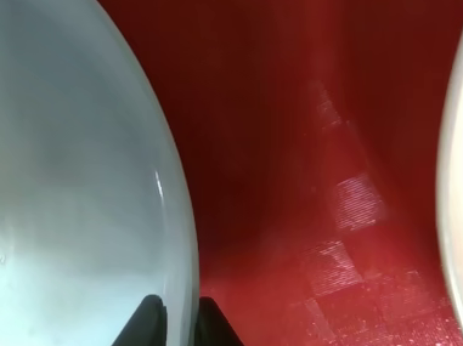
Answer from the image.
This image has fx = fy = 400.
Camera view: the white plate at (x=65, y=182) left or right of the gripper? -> Left, that's it.
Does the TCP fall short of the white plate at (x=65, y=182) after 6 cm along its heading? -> no
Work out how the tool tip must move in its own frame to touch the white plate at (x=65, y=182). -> The gripper should go 3.2 cm to the left, 2.1 cm up and 2.9 cm forward.
